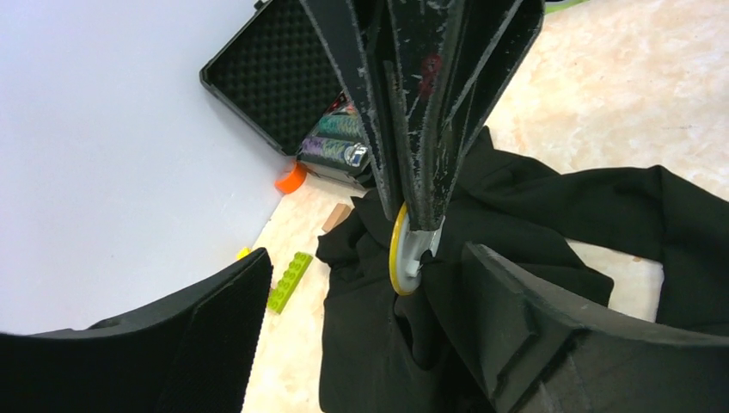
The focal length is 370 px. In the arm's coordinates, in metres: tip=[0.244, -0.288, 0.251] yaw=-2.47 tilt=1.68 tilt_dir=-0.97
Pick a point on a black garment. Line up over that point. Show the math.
Black garment: at (631, 210)
Going straight down, the gripper lands: below the image
Error right in the image ≈ 0.124 m
Error up in the image ≈ 0.138 m
Image right, in the arm's axes = (cos(yaw), sin(yaw)) = (cos(-2.47), sin(-2.47)) = (-0.783, -0.622)
Image up, in the arm's axes = (-sin(yaw), cos(yaw)) = (0.622, -0.783)
Move = error right * image right + error up * image up = 0.124 * (-0.783, -0.622) + 0.138 * (0.622, -0.783) = (-0.011, -0.185) m
Goal = tip + move = (0.244, -0.288) + (-0.011, -0.185) = (0.233, -0.473) m
Distance to move = sqrt((-0.011)^2 + (-0.185)^2) = 0.185 m
Lined up before the move (within 0.02 m)? 0.185 >= 0.02, so no
